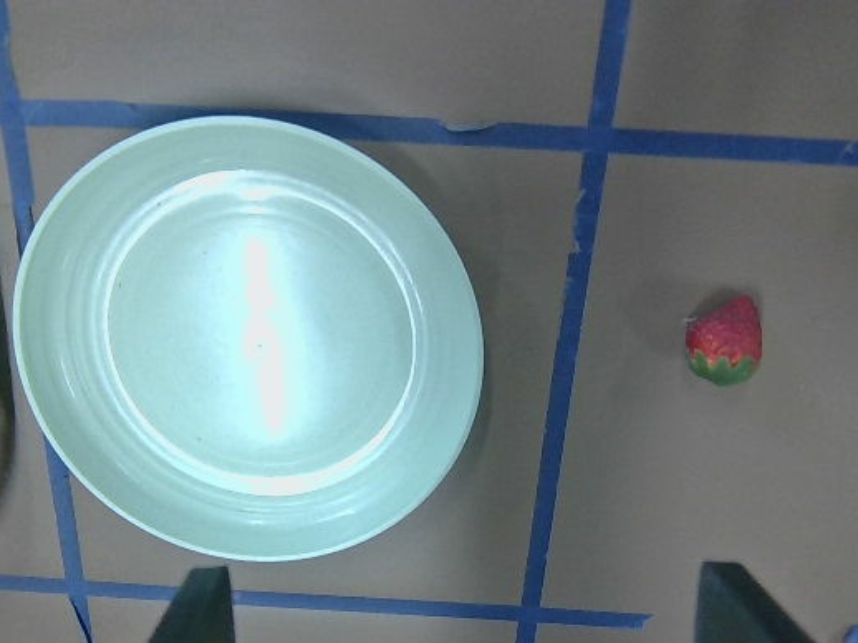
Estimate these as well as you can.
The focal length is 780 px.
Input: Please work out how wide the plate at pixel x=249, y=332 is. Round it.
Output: 0.19 m
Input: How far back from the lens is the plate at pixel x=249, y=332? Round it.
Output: 0.34 m
